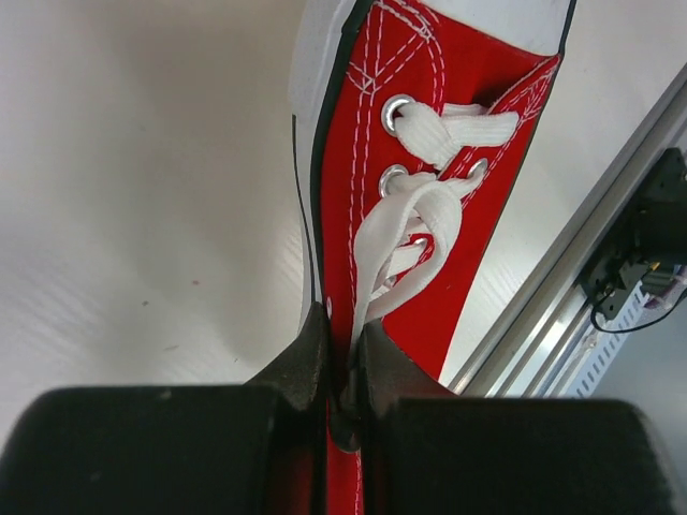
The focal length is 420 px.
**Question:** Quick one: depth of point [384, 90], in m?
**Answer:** 0.098 m

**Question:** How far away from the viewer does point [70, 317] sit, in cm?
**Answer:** 21.7 cm

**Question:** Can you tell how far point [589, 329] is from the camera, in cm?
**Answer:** 42.9 cm

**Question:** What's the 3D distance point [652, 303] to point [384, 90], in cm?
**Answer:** 52.2 cm

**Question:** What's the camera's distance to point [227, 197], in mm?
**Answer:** 249 mm

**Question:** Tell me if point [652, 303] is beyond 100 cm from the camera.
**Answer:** nope

